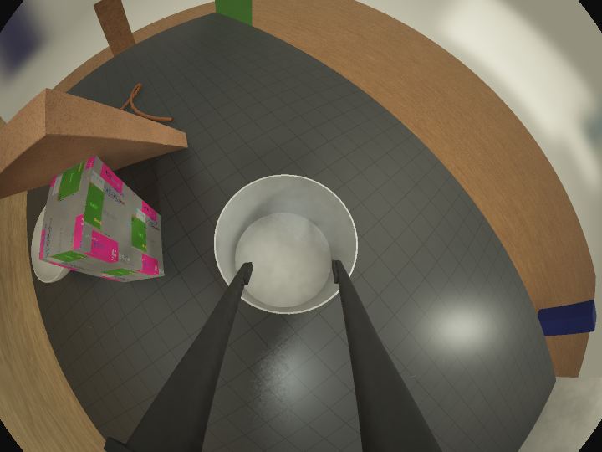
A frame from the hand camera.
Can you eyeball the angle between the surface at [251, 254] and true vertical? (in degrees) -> 90 deg
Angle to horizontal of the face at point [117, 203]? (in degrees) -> 90 deg
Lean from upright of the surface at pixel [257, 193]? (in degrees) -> 0 deg
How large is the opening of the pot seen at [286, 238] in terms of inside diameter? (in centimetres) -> 10.9 cm
